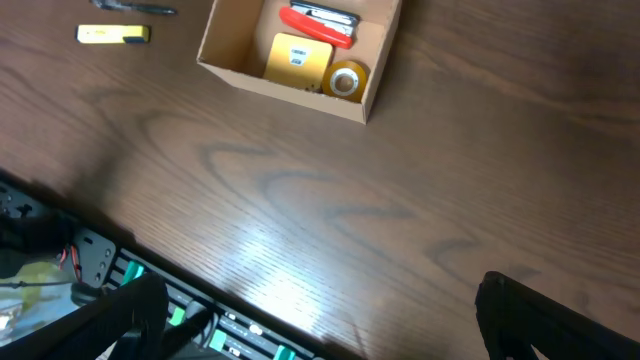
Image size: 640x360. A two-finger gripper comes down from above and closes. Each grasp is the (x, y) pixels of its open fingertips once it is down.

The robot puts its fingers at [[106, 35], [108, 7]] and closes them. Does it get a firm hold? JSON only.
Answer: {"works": false, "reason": "finger_hits_object"}

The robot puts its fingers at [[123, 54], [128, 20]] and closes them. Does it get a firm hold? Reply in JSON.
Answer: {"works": true}

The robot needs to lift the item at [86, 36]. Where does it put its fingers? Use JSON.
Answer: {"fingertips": [[114, 51], [116, 22]]}

